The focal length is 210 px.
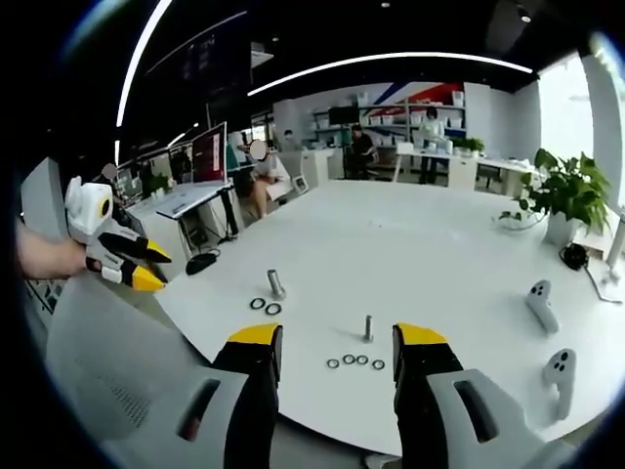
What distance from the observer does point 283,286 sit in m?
0.445

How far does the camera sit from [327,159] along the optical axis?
12.537ft

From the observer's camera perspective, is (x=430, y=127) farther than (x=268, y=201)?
Yes

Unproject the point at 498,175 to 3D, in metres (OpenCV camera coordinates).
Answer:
(3.094, -1.102, 2.722)

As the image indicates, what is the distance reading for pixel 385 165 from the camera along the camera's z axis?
471.7 cm

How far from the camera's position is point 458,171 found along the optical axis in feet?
7.594

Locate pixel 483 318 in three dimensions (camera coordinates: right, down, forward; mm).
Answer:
(288, 154, 283)

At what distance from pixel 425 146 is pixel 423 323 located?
5.138 metres

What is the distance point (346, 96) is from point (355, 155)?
93.41 inches

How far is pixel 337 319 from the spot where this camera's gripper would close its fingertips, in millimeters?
242

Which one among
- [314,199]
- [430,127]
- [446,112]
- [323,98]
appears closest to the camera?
[314,199]

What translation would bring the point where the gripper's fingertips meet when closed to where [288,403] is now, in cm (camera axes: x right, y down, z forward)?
(-6.8, 17.6, 8.4)

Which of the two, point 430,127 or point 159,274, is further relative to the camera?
point 430,127

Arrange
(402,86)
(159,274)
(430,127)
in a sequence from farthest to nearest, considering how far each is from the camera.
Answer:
(402,86)
(430,127)
(159,274)

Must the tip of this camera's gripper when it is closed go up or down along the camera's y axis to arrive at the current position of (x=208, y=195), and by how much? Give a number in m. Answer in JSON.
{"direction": "up", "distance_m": 0.196}

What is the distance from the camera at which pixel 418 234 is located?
58.4 cm

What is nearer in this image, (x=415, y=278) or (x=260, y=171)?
(x=415, y=278)

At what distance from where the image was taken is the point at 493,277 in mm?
365

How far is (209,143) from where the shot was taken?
699mm

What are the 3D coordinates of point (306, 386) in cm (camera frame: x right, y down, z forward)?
(-3.3, 21.6, 23.7)

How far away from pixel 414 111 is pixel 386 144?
3.966ft

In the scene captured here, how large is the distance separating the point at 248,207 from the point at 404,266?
2.303 m

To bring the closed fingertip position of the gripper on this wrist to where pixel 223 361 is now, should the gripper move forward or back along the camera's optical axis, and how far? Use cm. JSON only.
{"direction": "back", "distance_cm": 6.4}

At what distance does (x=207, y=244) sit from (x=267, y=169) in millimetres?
1199

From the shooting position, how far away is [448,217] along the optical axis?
0.672 meters

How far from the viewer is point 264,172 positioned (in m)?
2.275

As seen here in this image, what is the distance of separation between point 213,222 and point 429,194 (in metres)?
2.194
